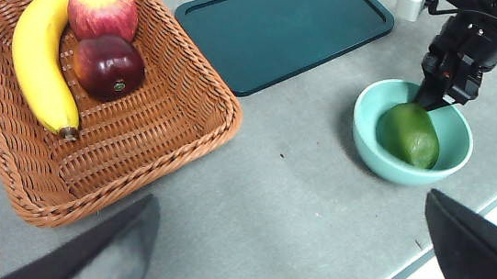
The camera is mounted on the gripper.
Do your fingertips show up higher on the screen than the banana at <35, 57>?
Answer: No
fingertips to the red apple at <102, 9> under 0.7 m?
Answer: Yes
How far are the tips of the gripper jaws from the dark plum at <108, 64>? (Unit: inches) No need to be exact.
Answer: Around 13 in
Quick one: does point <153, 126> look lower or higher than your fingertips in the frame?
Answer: Higher
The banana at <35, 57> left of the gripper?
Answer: Yes
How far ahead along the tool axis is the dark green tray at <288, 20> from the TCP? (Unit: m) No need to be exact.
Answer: Around 0.44 m
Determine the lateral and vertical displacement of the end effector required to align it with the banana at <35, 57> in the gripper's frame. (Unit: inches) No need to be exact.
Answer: Left by 10 in, down by 1 in
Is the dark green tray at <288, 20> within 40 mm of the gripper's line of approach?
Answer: Yes
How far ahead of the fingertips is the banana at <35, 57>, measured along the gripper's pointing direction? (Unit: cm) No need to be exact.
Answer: Around 29 cm
